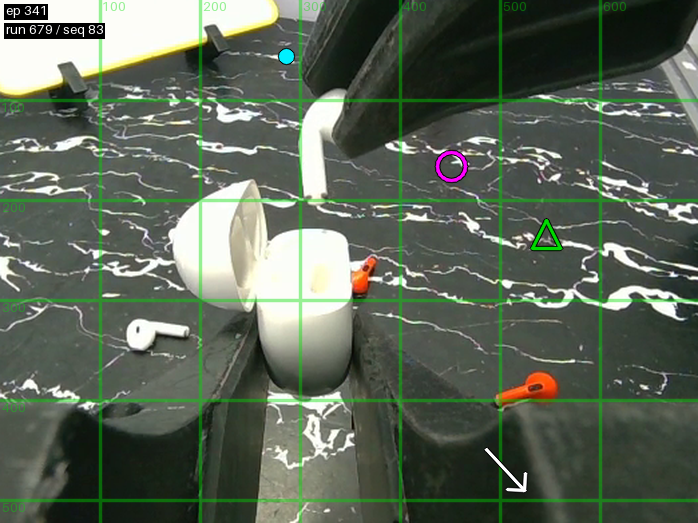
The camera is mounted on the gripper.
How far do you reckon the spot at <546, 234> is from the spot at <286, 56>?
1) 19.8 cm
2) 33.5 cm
2
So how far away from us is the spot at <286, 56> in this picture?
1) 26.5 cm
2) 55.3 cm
2
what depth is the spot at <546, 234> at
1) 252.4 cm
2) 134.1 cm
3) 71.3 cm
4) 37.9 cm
4
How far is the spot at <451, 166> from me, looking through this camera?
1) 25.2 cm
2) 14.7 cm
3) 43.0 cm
3
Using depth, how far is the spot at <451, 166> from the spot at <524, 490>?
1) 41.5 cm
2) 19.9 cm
1
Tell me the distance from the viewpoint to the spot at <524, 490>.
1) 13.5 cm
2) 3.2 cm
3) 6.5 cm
2
